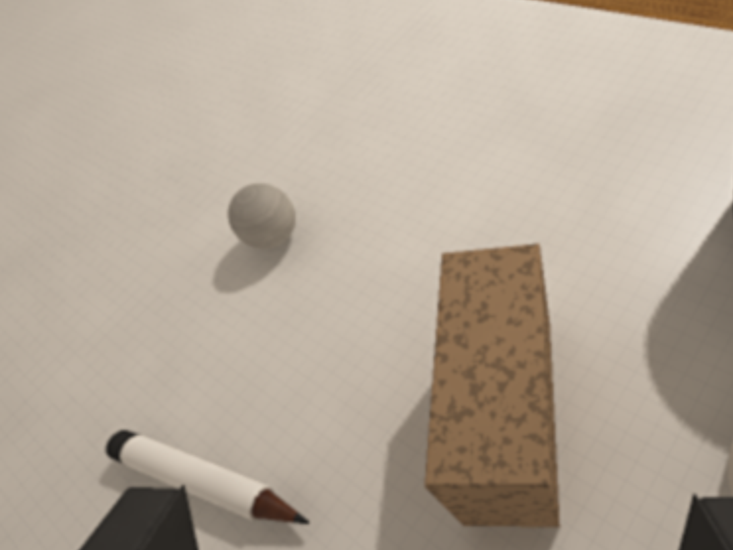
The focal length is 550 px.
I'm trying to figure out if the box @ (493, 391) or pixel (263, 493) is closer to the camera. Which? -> box @ (493, 391)
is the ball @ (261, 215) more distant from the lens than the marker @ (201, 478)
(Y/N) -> Y.
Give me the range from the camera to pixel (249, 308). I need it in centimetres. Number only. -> 34.2
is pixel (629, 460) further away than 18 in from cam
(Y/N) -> N.
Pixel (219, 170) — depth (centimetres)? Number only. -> 43.4
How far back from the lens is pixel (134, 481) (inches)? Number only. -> 11.7
